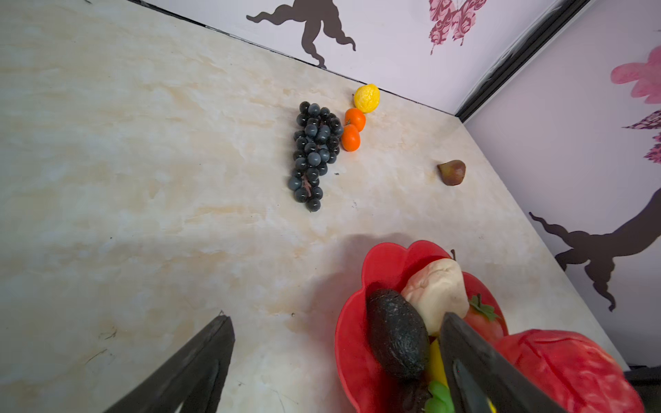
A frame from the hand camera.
Prompt: Give the fingertip-relative position of the avocado at pixel 398,337, gripper frame. Give it in inches. No need to be exact.
Response: Estimate: 2 inches to the right, 5 inches down and 3 inches forward.

Prompt: How far should the end effector advance along its axis to be level with the bowl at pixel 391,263? Give it in inches. No need to be exact.
Response: The bowl: 6 inches.

Prompt: How far to the left or right of where the gripper is pointing is the bowl? Give it in inches. No need to be exact.
Response: From here, 3 inches to the right.

